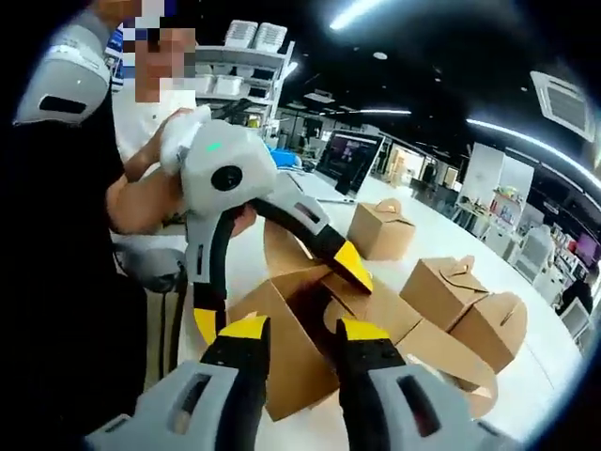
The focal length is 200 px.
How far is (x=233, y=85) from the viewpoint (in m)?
1.616

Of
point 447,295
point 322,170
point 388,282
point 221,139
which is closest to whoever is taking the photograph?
point 221,139

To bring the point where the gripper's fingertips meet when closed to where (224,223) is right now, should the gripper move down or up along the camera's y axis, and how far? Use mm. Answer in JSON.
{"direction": "up", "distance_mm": 58}

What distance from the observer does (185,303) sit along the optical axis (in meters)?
0.182

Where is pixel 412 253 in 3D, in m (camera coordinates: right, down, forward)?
(0.264, 0.066, 0.426)

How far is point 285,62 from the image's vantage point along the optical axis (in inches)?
57.12

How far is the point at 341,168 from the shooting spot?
2.411ft

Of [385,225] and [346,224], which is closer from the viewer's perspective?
[385,225]

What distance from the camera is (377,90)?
3.332 metres

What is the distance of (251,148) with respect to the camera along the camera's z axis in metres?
0.115

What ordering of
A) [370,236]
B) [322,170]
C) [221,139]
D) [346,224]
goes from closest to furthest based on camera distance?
[221,139] < [370,236] < [346,224] < [322,170]

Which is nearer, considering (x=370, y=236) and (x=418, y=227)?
(x=370, y=236)

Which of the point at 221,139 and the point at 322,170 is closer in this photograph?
the point at 221,139

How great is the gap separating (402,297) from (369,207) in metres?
0.193

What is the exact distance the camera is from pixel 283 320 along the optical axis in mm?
124

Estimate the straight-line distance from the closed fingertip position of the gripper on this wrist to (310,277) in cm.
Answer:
4.4

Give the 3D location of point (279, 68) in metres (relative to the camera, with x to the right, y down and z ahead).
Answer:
(-0.299, -1.889, 1.779)

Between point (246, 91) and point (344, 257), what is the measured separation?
3434mm

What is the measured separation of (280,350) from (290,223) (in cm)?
10.5

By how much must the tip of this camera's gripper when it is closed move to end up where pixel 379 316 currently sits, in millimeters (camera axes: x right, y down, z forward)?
(49, 17, 10)

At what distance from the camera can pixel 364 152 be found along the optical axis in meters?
0.640

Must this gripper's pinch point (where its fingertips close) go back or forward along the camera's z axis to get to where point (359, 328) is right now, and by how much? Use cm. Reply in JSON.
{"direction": "back", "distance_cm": 3.5}

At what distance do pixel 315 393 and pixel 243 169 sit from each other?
0.147 metres

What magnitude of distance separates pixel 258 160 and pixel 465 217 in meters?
4.147

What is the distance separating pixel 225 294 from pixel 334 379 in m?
0.111

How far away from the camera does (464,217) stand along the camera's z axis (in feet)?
9.398

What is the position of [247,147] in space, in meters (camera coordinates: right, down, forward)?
(-0.036, -0.049, 0.114)
